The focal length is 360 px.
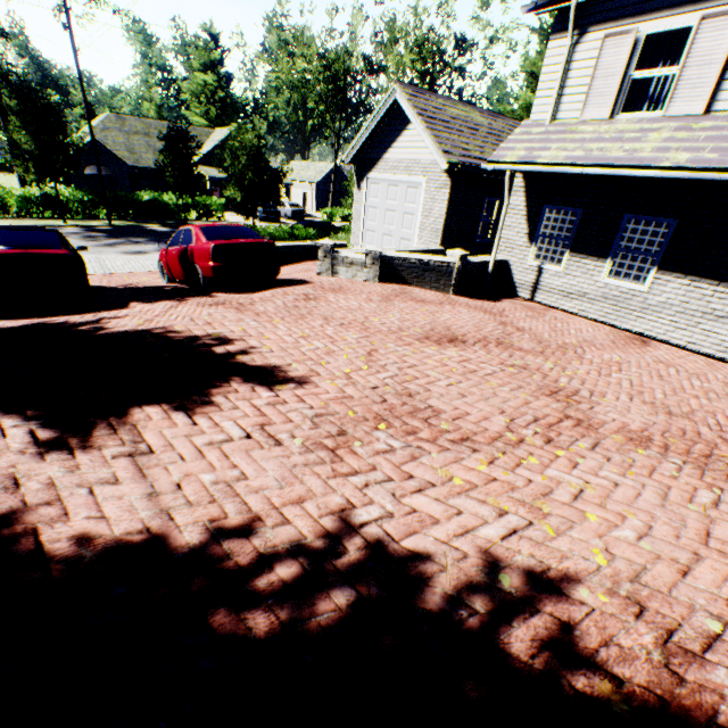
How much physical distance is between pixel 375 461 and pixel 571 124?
9956 mm

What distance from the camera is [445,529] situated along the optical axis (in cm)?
299

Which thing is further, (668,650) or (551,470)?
(551,470)

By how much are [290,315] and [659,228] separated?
8.63 meters

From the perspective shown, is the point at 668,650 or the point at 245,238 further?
the point at 245,238

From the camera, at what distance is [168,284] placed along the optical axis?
10.7m

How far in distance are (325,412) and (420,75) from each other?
4813cm

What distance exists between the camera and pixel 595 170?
7637 mm

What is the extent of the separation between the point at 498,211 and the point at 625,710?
15058mm

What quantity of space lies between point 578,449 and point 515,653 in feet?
8.79

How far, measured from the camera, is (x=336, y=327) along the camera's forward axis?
6793 mm

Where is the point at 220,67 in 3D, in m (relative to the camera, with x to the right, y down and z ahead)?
(-22.27, -45.87, 56.34)

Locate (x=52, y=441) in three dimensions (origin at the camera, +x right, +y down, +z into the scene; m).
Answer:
(-2.98, 0.75, 3.48)

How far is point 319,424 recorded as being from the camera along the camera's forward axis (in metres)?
4.07

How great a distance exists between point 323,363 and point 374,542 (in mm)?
3018

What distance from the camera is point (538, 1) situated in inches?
340

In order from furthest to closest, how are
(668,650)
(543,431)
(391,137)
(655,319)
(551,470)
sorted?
(391,137) > (655,319) > (543,431) > (551,470) > (668,650)

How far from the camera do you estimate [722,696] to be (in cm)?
219

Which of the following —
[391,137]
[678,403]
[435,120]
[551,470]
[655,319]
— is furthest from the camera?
[391,137]

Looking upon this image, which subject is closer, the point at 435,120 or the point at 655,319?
the point at 655,319

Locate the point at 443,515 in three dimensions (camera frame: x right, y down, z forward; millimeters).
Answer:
(676, 1299, 3113)

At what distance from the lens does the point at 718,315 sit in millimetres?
7699

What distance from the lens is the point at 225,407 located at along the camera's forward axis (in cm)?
421
